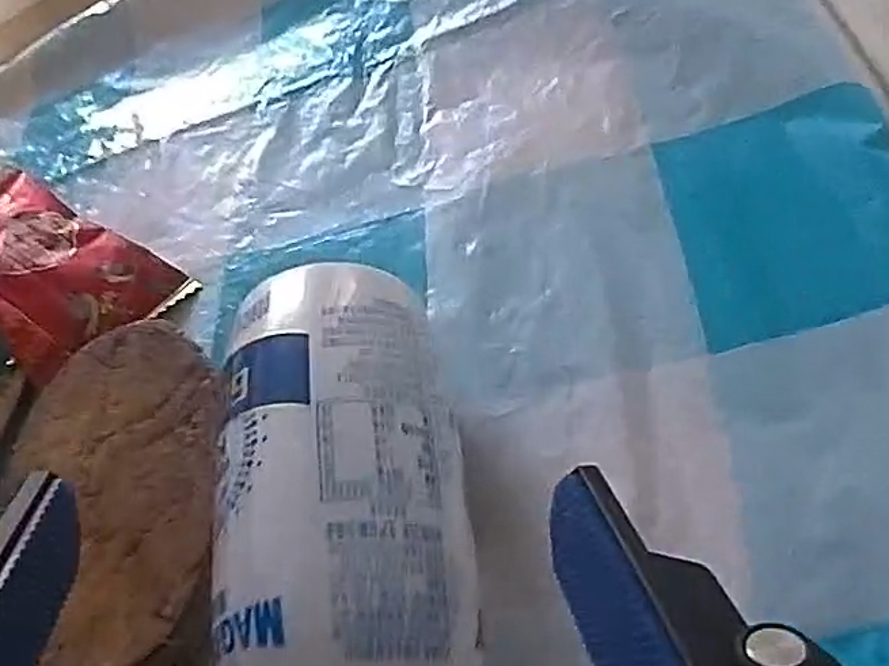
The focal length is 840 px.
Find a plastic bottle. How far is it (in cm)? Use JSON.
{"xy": [348, 525], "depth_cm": 11.3}
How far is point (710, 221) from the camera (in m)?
0.16
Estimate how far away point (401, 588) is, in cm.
10.8
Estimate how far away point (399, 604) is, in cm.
10.7
